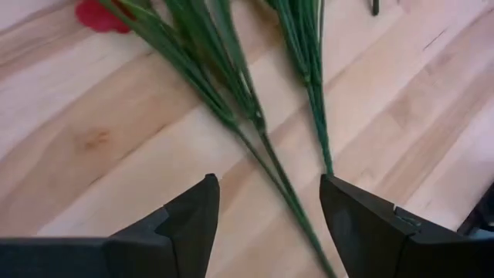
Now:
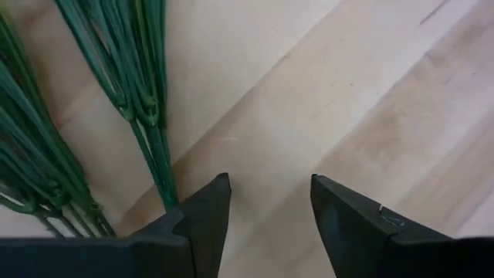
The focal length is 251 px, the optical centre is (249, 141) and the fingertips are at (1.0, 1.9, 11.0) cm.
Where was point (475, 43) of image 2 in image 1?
[447, 65]
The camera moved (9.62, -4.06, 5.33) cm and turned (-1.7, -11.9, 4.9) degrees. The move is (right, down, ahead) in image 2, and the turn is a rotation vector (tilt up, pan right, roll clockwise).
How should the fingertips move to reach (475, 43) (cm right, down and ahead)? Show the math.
Same point in image 1: (447, 65)
Lens distortion: small
With the camera's turn undone = (447, 65) rotated by (1.7, 11.9, -4.9) degrees = (543, 15)
Parallax in x = 543 − 475 = 68 px
Pixels from centre = 543 − 249 = 294 px
Depth = (focal length × move right − pixels from centre × move ahead) ÷ parallax = (251 × 9.62 − 294 × 5.33) ÷ 68 = (2414.62 − 1567.02) ÷ 68 = 847.6 ÷ 68 = 12.5 cm
Right of the camera ≈ 11.5 cm
Down from the camera ≈ -4.9 cm
Offset = (right, down, depth) − fingertips = (11.5, -4.9, 12.5) − (1.0, 1.9, 11.0) = (10.5, -6.8, 1.5) cm
Between the fingers? no
